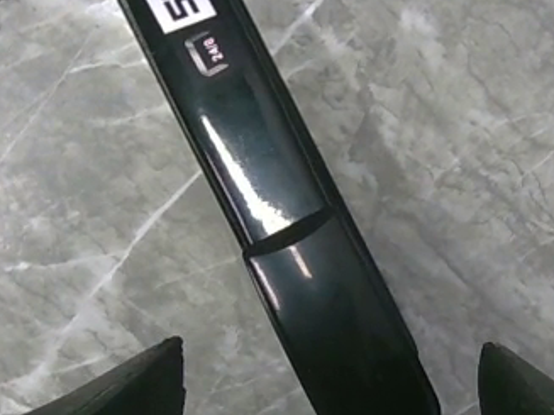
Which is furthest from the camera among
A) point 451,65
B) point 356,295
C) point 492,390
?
point 451,65

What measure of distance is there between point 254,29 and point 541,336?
136 millimetres

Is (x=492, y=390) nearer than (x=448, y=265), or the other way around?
(x=492, y=390)

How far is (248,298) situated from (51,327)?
6.2 centimetres

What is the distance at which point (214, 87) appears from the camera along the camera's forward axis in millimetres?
164

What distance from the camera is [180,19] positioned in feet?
0.55

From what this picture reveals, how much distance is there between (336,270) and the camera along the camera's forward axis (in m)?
0.15

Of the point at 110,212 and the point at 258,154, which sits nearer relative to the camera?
the point at 258,154

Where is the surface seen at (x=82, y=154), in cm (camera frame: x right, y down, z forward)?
(-5.8, -1.5, 21.1)

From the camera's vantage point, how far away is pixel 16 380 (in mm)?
216

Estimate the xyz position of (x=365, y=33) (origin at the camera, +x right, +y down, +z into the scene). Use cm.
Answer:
(2.7, -5.3, 20.8)

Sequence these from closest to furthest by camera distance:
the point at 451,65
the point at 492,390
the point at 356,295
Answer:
the point at 492,390
the point at 356,295
the point at 451,65

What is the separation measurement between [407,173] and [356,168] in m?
0.02

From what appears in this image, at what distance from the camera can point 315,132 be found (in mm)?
211

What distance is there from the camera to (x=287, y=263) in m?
0.16

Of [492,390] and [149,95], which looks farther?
[149,95]

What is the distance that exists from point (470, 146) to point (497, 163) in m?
0.01

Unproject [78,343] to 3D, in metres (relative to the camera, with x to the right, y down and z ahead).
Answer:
(-0.062, 0.043, 0.215)

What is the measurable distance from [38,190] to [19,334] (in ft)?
0.15

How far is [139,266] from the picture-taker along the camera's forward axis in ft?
0.70

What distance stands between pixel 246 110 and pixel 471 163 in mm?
86

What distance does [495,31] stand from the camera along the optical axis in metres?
0.21

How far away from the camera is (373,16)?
8.19 inches
